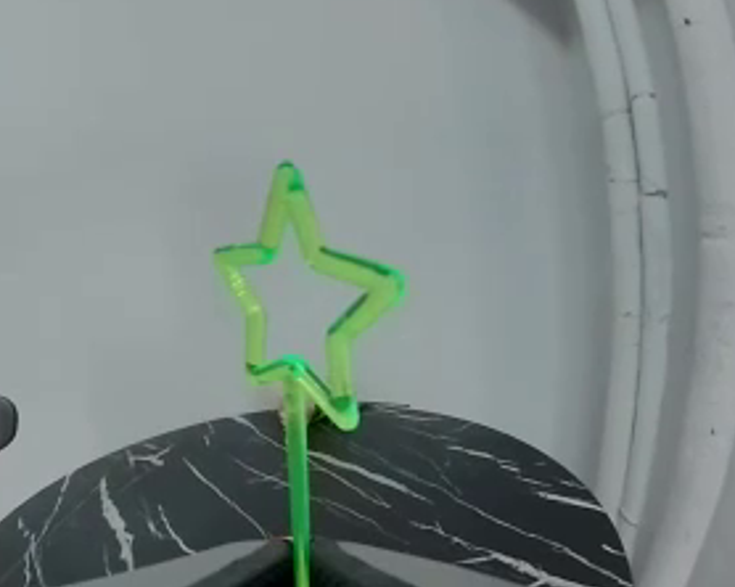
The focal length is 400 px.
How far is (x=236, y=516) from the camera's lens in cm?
46.7

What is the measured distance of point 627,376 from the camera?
71.3cm

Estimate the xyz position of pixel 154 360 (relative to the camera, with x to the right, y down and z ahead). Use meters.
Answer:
(-0.476, 0.146, 0.809)

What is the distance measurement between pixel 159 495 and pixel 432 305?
0.714 meters

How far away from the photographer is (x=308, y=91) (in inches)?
34.59

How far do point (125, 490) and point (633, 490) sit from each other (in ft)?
3.129

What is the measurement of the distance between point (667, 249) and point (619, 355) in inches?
8.65

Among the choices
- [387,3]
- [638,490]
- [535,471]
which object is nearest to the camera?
[535,471]

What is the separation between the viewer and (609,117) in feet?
2.301

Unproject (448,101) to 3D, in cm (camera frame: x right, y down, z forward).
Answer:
(20.6, -47.2, 96.5)

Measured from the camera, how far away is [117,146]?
0.771 m

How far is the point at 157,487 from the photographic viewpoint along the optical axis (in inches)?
21.23

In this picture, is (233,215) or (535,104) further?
(535,104)

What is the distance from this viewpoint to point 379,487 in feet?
1.739

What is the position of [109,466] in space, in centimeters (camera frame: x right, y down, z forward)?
(-48.0, 32.3, 61.2)

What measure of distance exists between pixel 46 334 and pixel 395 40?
42.86 inches

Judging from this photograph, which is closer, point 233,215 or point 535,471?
point 535,471

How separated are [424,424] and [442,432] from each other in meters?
0.057

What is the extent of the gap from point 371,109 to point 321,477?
796mm

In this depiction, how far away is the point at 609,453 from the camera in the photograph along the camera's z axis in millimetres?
754

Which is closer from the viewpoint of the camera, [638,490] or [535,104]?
[638,490]

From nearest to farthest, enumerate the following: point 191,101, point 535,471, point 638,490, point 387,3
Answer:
point 535,471, point 638,490, point 191,101, point 387,3

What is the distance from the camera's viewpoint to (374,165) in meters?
0.923
